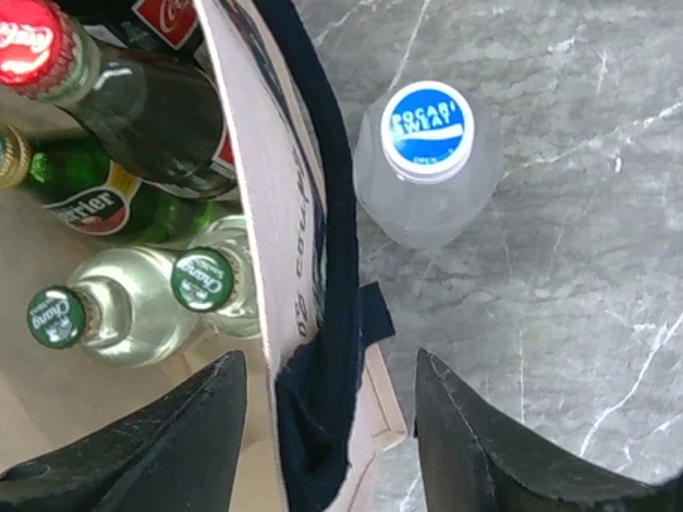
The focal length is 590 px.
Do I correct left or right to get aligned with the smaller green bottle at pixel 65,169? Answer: Left
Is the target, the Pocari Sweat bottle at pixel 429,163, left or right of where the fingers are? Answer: Right
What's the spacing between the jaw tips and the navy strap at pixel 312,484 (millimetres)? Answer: About 31 mm
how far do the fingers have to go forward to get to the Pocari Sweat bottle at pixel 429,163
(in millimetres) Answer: About 72 mm
